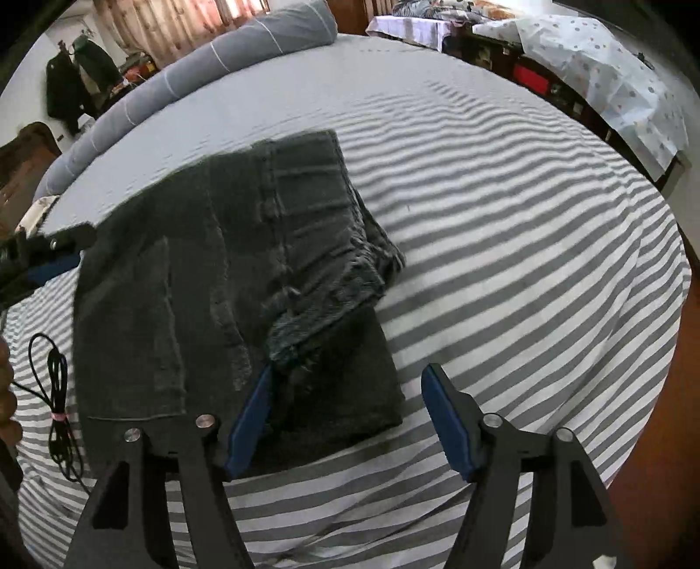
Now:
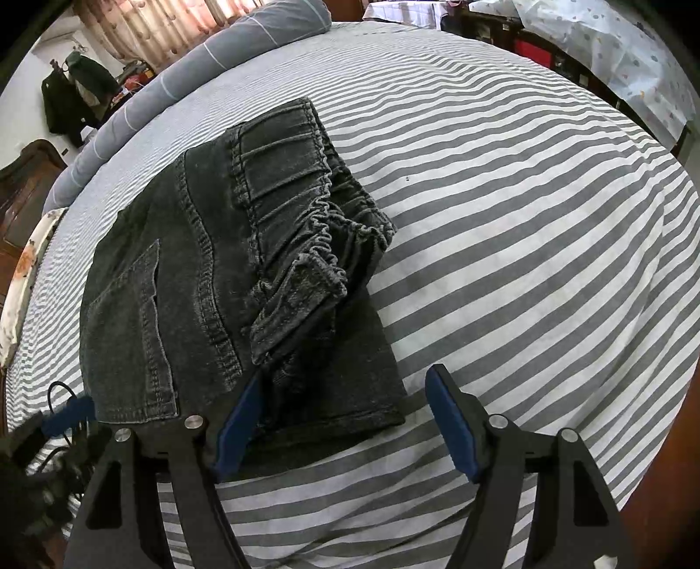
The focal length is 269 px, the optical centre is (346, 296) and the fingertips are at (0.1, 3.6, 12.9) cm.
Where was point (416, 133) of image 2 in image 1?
[418, 164]
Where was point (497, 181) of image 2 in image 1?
[488, 216]
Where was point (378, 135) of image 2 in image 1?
[383, 163]
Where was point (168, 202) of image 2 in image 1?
[180, 204]
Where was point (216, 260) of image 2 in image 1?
[231, 266]
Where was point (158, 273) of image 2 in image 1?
[171, 274]
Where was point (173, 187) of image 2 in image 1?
[189, 191]
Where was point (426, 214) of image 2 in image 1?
[424, 242]
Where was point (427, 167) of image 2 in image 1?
[426, 199]
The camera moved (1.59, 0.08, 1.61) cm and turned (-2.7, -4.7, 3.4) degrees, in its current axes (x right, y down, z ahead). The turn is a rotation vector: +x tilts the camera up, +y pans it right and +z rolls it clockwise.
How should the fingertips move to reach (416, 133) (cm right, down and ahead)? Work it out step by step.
In image 1: (418, 164)
Lens distortion: too large to triangulate
Depth ≈ 17.5 cm
Right of the camera ≈ 5.4 cm
Down from the camera ≈ -12.6 cm
From the fingertips = (right, down, depth) - fingertips = (5.4, -12.6, 17.5) - (0.1, 3.6, 12.9) = (5.3, -16.2, 4.6) cm
Is that point where the fingertips would close? no
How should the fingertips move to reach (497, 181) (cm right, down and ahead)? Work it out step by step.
In image 1: (488, 216)
Lens distortion: too large to triangulate
Depth ≈ 13.8 cm
Right of the camera ≈ 9.5 cm
Down from the camera ≈ -7.2 cm
From the fingertips = (right, down, depth) - fingertips = (9.5, -7.2, 13.8) - (0.1, 3.6, 12.9) = (9.4, -10.8, 0.9) cm
Is that point where the fingertips would close? no
